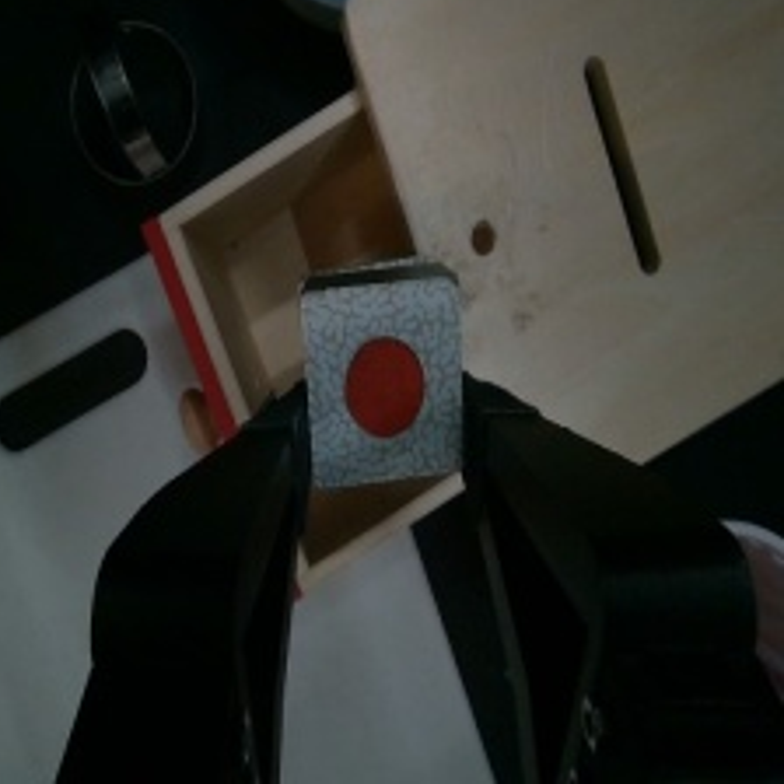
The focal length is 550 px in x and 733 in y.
How far off is the white board at (x=29, y=572) from the sushi at (x=379, y=383) in cm? Reply in plain English.
Answer: Looks like 24.3 cm.
The white board at (x=29, y=572) and the wooden box at (x=554, y=99): which is further from the camera? Reply in plain English.
Answer: The white board sits farther back.
In this picture, how far from the camera is the sushi at (x=379, y=383) in cm? Reply in plain English.
Answer: Depth: 13.0 cm.
Would the sushi at (x=379, y=383) go between two walls 2 cm apart? Answer yes or no.
Answer: no
